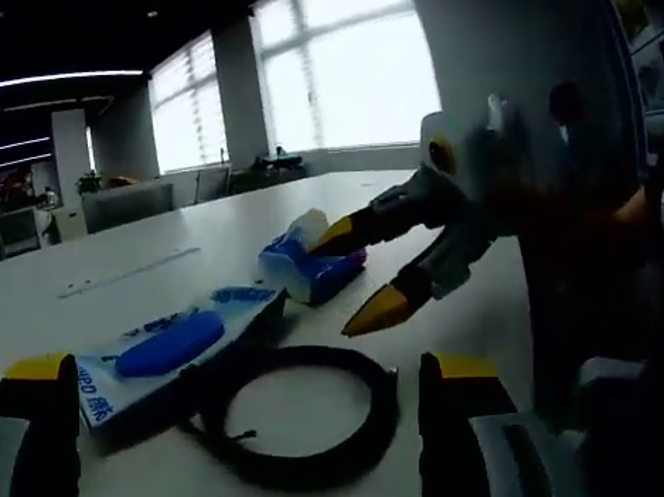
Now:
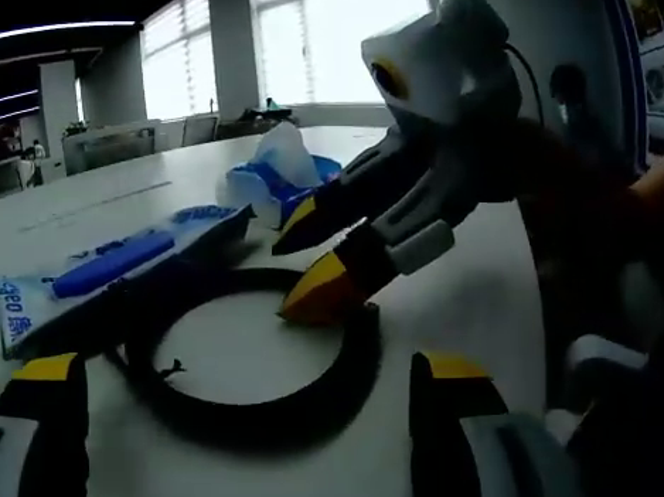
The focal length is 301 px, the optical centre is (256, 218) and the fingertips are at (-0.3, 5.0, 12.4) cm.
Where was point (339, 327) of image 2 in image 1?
[368, 392]
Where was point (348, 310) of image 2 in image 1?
[376, 379]
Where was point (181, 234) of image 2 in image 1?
[228, 317]
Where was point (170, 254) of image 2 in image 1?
[227, 341]
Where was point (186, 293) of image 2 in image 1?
[243, 372]
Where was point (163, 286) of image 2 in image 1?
[225, 368]
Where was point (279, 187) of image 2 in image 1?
[307, 264]
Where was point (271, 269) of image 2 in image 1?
[308, 346]
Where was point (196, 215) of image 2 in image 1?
[236, 296]
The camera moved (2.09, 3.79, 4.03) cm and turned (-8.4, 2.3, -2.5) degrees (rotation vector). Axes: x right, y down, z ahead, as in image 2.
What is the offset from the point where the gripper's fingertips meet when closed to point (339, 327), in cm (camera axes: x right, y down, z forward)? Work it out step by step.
Match in image 1: (368, 392)
Lens distortion: too large to triangulate
Depth: about 15.5 cm
Right of the camera: about 4.6 cm
Down from the camera: about 6.1 cm
Offset = (right, down, depth) - fingertips = (4.6, 6.1, 15.5) - (-0.3, 5.0, 12.4) = (4.9, 1.1, 3.1) cm
Between the fingers? no
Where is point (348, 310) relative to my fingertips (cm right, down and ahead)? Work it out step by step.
Match in image 1: (376, 379)
Lens distortion: too large to triangulate
Depth: about 14.5 cm
Right of the camera: about 4.8 cm
Down from the camera: about 4.8 cm
Offset = (right, down, depth) - fingertips = (4.8, 4.8, 14.5) - (-0.3, 5.0, 12.4) = (5.1, -0.2, 2.1) cm
Between the fingers? no
